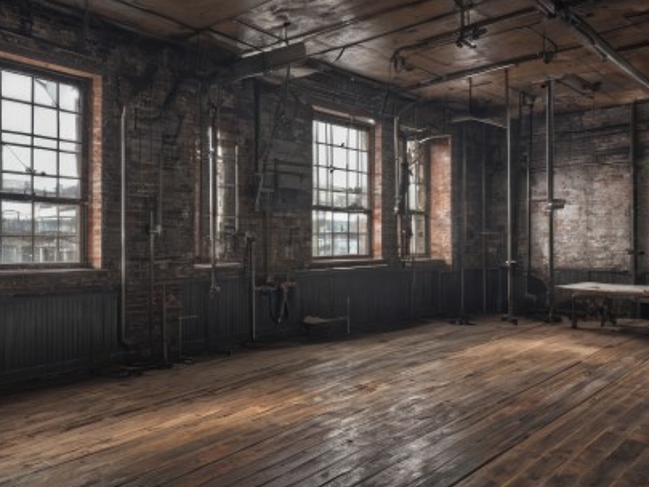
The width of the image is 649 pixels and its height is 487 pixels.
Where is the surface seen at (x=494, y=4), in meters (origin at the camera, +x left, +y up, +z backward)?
(-1.74, 2.46, -6.01)

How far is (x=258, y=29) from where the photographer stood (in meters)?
6.60

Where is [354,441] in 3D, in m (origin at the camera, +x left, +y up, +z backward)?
(-0.20, -1.31, -3.85)

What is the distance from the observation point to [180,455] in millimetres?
3595

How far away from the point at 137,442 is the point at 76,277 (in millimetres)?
2703

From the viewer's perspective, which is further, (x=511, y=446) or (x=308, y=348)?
(x=308, y=348)

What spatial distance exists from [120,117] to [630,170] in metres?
8.58

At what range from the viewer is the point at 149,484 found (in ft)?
10.4

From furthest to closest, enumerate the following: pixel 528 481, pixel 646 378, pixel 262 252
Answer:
1. pixel 262 252
2. pixel 646 378
3. pixel 528 481

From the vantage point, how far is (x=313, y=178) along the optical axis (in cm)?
872

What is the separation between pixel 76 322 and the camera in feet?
19.6

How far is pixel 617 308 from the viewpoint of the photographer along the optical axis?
10424 mm

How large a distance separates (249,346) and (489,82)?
5.54 metres

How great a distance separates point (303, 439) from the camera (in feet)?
12.7

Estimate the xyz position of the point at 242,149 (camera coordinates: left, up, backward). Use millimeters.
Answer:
(1070, 1229, -7698)

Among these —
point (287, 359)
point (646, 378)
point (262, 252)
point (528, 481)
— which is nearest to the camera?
point (528, 481)

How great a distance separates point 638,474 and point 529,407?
1.36 metres

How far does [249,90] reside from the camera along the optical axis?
25.4 ft

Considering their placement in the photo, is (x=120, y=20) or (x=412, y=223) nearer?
(x=120, y=20)

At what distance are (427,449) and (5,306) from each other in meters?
4.11

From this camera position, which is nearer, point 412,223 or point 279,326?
point 279,326

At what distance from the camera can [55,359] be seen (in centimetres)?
583

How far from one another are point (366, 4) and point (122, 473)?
4833 mm
